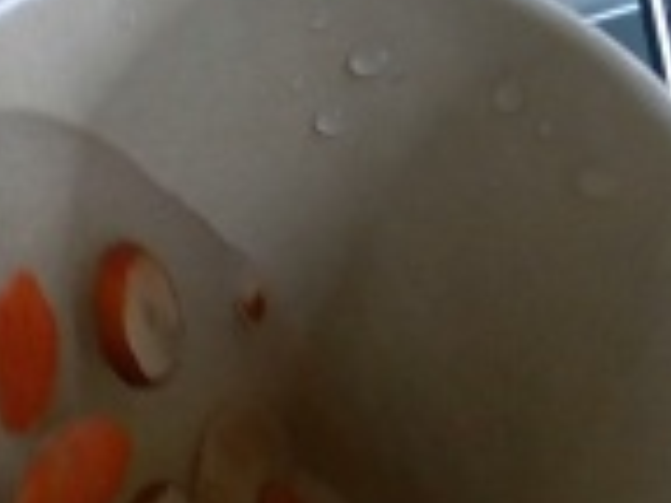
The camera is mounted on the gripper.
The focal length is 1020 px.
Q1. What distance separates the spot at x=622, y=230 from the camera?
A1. 9.6 cm

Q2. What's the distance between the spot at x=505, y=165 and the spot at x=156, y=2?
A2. 3.9 cm

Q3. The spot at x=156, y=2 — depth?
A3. 9.6 cm

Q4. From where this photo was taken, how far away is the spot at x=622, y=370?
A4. 9.7 cm

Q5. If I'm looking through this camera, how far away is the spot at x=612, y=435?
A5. 9.8 cm

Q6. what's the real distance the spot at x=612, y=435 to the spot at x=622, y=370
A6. 0.6 cm

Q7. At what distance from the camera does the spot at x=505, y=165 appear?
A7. 10.7 cm

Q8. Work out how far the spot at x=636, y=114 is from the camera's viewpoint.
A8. 9.3 cm

